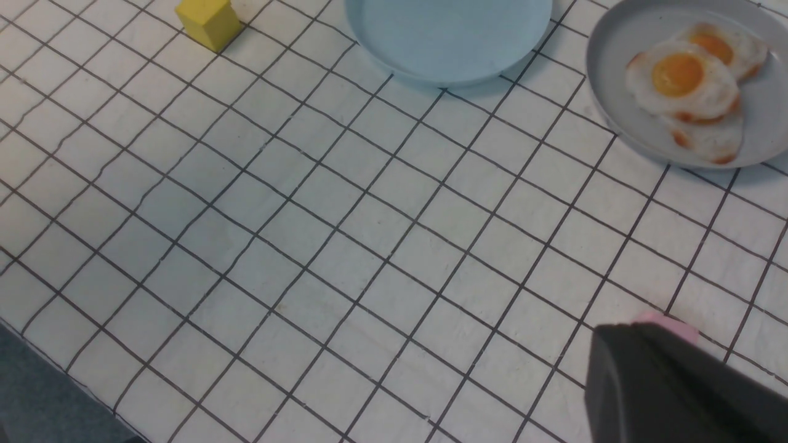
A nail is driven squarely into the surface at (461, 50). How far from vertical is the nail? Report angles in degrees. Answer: 2 degrees
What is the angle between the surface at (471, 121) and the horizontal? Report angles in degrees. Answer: 0 degrees
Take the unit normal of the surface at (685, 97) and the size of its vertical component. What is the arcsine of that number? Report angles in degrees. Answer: 65 degrees
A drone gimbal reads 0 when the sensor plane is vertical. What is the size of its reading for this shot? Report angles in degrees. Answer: 66 degrees
